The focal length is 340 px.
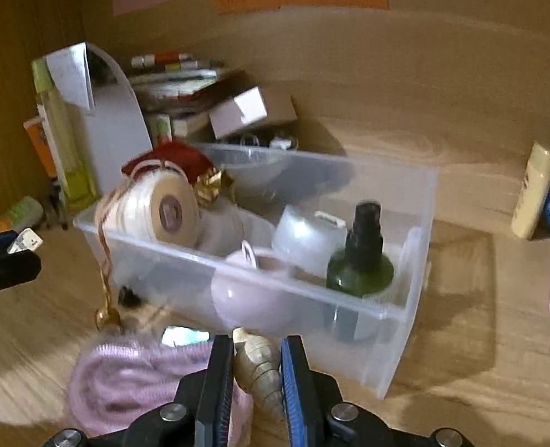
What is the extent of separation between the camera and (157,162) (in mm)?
277

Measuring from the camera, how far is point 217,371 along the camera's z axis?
0.092m

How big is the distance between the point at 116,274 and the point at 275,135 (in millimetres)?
229

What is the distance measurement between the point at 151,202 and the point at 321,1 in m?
0.281

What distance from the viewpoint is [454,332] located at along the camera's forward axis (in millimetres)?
219

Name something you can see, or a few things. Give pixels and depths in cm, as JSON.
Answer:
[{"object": "spiral seashell", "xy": [259, 370], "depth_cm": 10.7}, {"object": "pink cloth", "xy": [126, 382], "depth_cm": 17.1}]

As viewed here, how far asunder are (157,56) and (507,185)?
1.498ft

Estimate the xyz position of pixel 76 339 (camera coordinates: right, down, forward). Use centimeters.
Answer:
(-16.3, 9.1, 23.5)

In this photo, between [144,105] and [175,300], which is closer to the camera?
[175,300]

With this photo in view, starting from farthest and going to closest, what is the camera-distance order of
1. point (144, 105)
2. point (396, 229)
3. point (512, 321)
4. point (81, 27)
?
point (81, 27), point (144, 105), point (396, 229), point (512, 321)

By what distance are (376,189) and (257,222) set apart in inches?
4.25

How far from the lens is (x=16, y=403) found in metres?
0.179

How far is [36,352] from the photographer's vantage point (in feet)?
0.728

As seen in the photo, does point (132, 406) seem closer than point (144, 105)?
Yes

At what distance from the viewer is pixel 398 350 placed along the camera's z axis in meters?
0.155

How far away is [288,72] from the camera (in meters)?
0.378

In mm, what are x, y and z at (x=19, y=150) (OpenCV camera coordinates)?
(-369, -120, 394)

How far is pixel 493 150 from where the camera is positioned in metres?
0.315
